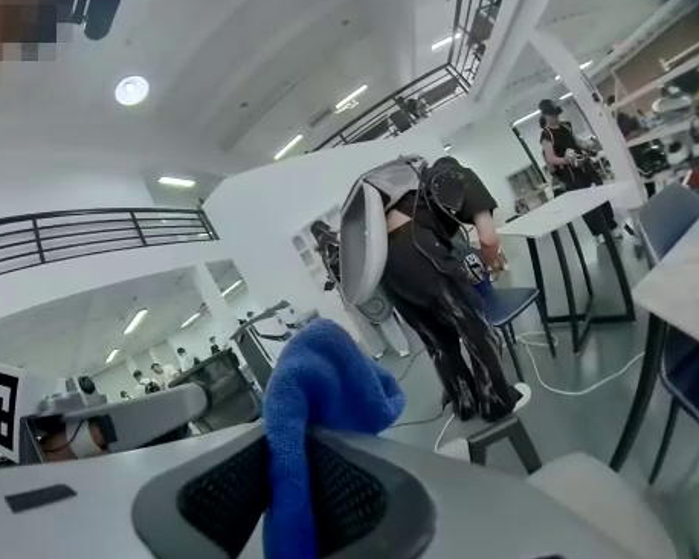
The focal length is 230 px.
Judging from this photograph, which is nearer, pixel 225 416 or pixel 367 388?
pixel 367 388

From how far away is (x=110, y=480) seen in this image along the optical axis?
1.10 inches

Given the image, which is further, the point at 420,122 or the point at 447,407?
the point at 420,122

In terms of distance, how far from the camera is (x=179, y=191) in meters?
3.926

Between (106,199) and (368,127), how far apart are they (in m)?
5.051

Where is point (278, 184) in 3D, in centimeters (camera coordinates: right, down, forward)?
(-109.2, -158.1, 355.7)

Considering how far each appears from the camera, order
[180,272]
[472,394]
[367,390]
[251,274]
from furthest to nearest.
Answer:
[251,274], [180,272], [472,394], [367,390]

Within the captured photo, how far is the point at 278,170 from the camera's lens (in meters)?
3.547

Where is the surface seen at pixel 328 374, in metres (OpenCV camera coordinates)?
(-0.008, 0.043, 0.099)

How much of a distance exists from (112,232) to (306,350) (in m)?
4.023

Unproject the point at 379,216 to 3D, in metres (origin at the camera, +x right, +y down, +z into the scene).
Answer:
(0.104, -0.216, 0.801)

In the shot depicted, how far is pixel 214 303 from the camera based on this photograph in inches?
130.44

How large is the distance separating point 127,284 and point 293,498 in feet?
12.051

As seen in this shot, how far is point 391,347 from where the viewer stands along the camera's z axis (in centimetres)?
271.1

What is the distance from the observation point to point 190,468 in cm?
4.7

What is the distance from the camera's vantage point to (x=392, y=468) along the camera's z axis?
6.1 centimetres

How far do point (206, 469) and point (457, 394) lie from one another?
1.389m

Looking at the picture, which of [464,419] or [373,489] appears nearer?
[373,489]

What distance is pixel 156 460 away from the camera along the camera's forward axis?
0.045 metres

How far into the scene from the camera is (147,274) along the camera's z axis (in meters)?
2.429

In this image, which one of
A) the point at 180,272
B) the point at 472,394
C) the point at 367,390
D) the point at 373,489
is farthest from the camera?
the point at 180,272

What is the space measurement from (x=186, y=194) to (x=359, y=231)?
191.63 inches

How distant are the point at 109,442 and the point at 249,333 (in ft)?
10.141
